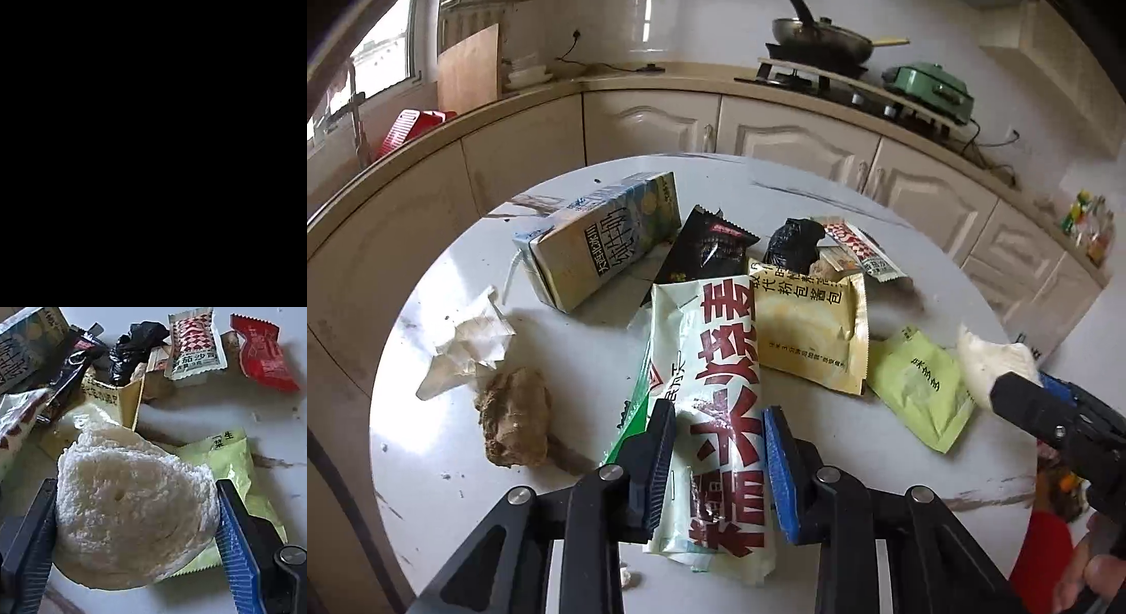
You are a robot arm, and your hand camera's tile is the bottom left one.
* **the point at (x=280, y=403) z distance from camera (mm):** 206
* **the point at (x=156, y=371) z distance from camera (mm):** 223
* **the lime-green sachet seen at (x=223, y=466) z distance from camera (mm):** 178
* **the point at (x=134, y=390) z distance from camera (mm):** 213
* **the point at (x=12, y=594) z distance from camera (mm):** 71
